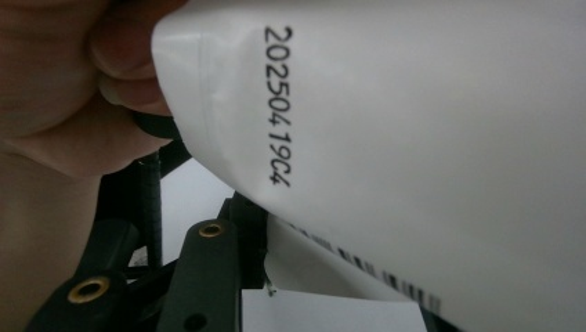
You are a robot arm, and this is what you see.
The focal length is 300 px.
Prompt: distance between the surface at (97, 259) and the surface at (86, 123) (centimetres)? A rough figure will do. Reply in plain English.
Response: From the surface at (97, 259) to the surface at (86, 123) it is 22 cm.

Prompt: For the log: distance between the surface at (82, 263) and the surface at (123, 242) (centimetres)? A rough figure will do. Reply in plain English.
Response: The Euclidean distance from the surface at (82, 263) to the surface at (123, 242) measures 4 cm.

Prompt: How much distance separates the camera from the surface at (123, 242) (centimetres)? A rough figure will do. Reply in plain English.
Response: The surface at (123, 242) appears at a camera distance of 29 cm.

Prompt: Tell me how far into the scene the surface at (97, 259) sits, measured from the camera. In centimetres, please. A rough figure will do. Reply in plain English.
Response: The camera's distance to the surface at (97, 259) comes out to 27 cm.

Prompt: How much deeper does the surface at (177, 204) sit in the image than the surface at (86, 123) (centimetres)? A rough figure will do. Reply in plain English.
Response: The extra depth of the surface at (177, 204) over the surface at (86, 123) is 24 cm.

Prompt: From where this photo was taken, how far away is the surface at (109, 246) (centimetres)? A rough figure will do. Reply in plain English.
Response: Along the camera's viewing axis, the surface at (109, 246) is 28 cm out.

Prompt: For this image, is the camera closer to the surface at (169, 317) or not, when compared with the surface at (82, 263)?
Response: Yes.

